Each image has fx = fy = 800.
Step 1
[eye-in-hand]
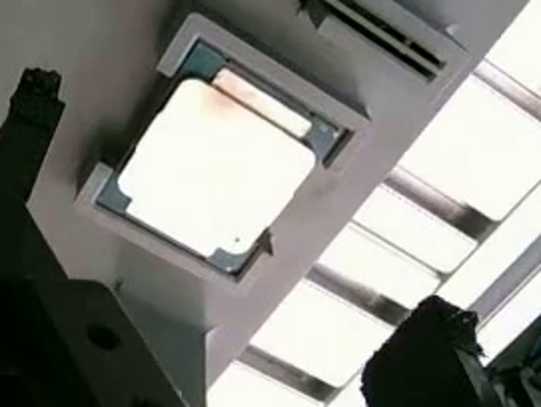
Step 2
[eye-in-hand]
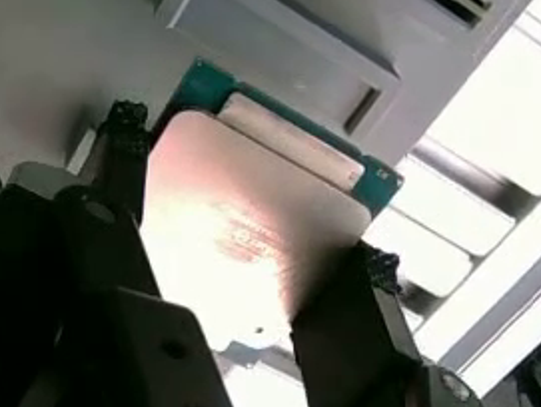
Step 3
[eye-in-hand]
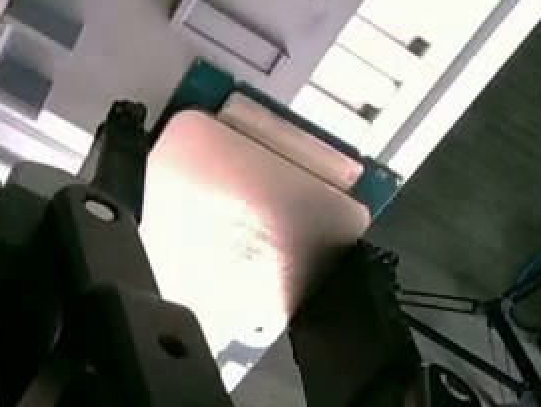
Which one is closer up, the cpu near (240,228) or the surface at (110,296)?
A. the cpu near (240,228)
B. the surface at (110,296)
B
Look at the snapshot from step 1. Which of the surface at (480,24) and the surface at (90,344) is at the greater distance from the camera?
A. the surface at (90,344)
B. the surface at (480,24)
B
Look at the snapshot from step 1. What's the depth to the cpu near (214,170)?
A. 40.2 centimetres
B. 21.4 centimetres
B
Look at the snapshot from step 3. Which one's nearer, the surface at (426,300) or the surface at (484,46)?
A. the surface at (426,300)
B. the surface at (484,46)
B
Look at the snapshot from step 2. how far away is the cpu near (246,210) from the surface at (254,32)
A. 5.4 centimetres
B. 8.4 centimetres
A
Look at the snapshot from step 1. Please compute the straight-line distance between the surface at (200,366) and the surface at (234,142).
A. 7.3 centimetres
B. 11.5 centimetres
A
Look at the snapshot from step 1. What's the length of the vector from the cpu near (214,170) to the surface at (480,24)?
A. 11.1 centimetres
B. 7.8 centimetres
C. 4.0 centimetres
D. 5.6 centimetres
B
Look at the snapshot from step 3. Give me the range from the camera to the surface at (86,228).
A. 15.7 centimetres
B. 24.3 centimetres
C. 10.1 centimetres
C
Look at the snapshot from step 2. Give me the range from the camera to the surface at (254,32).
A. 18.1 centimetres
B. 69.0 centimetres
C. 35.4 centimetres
A
